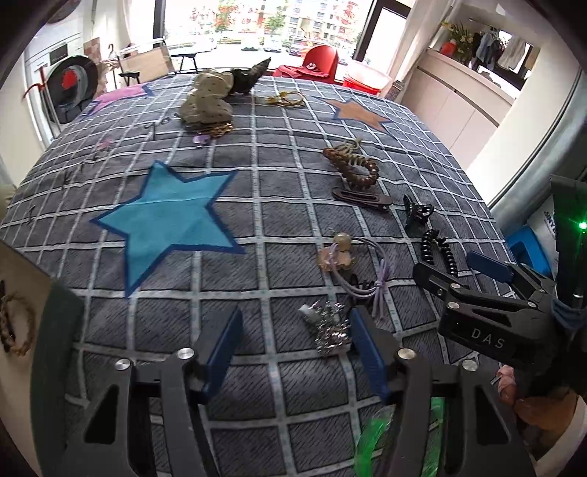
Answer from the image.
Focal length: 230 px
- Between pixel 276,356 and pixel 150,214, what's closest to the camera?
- That's pixel 276,356.
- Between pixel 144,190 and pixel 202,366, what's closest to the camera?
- That's pixel 202,366.
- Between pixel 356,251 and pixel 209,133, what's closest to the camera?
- That's pixel 356,251.
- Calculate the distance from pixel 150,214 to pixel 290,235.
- I get 112 mm.
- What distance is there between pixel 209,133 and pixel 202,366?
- Straight line: 234 mm.
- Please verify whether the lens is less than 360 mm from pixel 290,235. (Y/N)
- Y
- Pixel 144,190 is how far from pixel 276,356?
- Approximately 170 mm.
